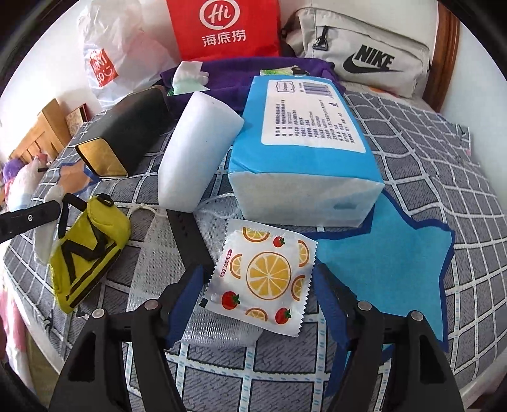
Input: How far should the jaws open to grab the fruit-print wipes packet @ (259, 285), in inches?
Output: I'd say 2.3 inches.
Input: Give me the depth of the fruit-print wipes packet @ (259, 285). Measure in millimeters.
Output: Roughly 112 millimeters from the viewpoint.
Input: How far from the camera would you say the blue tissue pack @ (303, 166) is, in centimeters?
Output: Roughly 9.5 centimeters.
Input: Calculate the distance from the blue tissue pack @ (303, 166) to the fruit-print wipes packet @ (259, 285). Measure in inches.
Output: ~2.8 inches
